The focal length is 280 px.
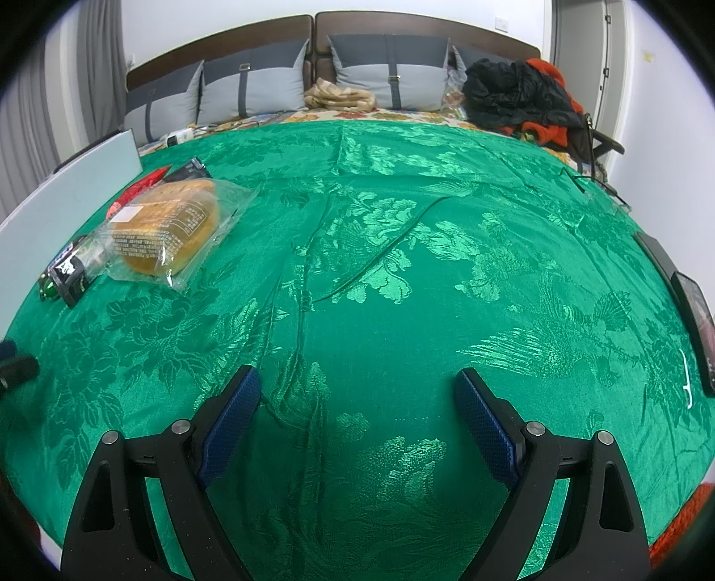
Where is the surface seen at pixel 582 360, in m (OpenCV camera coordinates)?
(0.137, 0.039, 0.120)

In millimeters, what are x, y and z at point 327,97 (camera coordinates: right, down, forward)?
(-114, -881, 992)

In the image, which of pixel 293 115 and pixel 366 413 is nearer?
pixel 366 413

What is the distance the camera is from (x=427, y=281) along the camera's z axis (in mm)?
166

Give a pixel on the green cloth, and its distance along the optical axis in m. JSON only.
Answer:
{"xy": [402, 277], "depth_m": 0.168}

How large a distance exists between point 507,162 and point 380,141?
20.9cm

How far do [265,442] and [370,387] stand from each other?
0.05 meters

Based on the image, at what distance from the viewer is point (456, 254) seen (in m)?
0.18

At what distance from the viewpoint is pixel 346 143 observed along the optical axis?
370 millimetres

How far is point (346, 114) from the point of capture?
947mm

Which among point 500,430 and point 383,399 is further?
point 383,399

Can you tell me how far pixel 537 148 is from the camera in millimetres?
482

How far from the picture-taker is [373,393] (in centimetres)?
11.8

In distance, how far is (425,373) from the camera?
0.12 m

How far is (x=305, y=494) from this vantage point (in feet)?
0.28

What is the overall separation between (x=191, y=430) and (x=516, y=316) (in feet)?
0.56

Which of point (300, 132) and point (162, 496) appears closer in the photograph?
point (162, 496)

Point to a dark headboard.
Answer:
[225, 45]

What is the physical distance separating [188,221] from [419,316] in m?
0.16

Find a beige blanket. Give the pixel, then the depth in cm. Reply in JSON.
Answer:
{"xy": [339, 98], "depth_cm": 97.5}
